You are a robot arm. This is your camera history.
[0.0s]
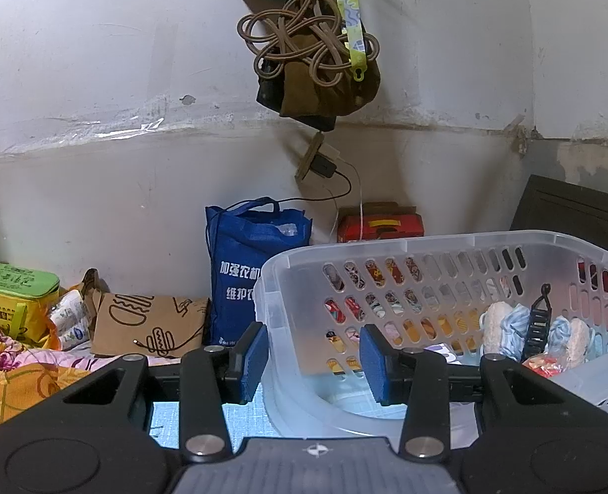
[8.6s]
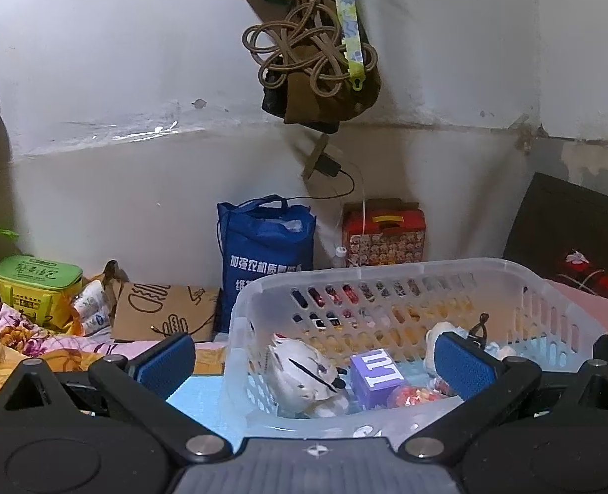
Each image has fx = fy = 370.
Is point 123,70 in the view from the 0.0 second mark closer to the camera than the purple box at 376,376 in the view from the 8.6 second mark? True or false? false
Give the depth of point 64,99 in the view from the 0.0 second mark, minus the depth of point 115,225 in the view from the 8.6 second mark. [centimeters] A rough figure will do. -20cm
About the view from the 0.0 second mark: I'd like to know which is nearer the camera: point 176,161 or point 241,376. point 241,376
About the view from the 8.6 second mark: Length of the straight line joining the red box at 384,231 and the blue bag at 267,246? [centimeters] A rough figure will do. 37cm
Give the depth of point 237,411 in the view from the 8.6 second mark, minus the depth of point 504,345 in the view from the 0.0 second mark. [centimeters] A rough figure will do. -5cm
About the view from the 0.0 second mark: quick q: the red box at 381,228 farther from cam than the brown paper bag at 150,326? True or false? true
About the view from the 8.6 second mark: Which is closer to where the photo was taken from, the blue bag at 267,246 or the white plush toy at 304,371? the white plush toy
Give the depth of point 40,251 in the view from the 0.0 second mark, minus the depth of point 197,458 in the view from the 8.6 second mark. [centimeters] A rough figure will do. 76cm
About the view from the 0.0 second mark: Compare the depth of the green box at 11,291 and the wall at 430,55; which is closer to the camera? the green box
